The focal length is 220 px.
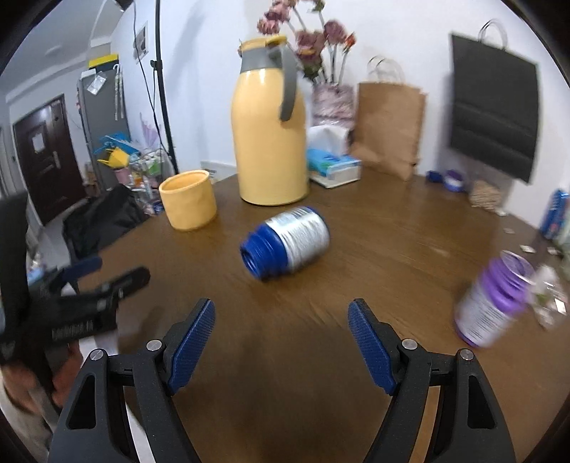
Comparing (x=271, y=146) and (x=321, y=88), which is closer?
(x=271, y=146)

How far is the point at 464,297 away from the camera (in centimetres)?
20.5

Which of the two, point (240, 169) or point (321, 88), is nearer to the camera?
point (240, 169)

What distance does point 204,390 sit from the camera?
154 mm

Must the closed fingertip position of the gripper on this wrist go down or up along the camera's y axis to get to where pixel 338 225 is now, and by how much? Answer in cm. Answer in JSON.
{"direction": "up", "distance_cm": 6.3}

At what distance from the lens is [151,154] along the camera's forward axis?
1.387 m

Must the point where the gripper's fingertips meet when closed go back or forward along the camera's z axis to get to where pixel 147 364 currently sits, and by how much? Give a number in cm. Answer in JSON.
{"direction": "back", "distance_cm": 7.0}

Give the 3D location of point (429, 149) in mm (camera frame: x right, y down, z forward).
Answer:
(434, -273, 492)

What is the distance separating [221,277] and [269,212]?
0.527 ft

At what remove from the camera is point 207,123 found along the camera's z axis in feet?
3.340

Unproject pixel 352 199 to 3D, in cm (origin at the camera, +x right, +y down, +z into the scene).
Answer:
(13.8, -8.3, 41.0)

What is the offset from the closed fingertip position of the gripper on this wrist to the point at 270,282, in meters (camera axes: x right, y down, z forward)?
(-0.014, 0.012, 0.128)

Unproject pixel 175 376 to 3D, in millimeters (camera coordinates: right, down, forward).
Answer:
(-38, 48, 60)

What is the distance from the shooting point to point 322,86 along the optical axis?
483 mm

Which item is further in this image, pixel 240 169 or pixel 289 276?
pixel 240 169

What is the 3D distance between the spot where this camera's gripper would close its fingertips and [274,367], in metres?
0.089

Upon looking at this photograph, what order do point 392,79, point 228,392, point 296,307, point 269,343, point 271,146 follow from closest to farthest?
point 228,392
point 269,343
point 296,307
point 271,146
point 392,79

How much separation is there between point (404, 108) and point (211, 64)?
0.918m

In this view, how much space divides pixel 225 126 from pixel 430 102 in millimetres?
905

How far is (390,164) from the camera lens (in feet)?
1.683

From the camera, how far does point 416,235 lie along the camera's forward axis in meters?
0.313

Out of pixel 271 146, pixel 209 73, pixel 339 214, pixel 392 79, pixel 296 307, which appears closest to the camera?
pixel 296 307

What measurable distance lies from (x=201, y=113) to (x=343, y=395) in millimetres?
1304

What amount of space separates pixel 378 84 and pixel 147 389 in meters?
0.699

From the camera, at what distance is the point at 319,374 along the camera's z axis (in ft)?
0.545

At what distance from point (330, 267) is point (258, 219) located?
0.156 metres

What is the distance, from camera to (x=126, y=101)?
1.544m
